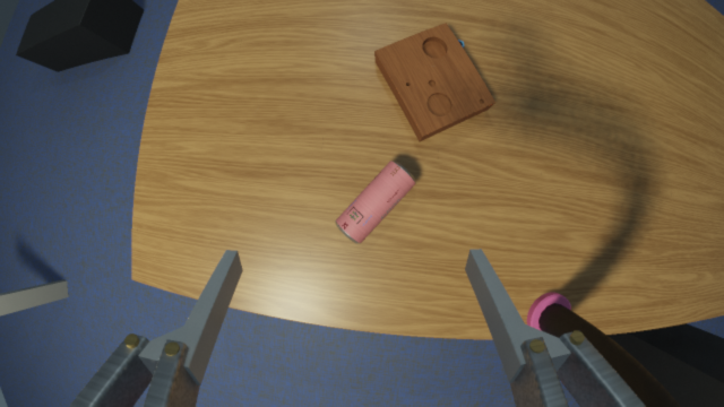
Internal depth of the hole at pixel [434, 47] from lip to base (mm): 15 millimeters
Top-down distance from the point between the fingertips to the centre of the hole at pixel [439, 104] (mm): 205 millimeters
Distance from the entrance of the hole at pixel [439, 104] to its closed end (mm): 7 millimeters
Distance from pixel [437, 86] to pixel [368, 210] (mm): 224 millimeters
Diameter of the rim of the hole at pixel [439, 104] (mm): 39 millimeters
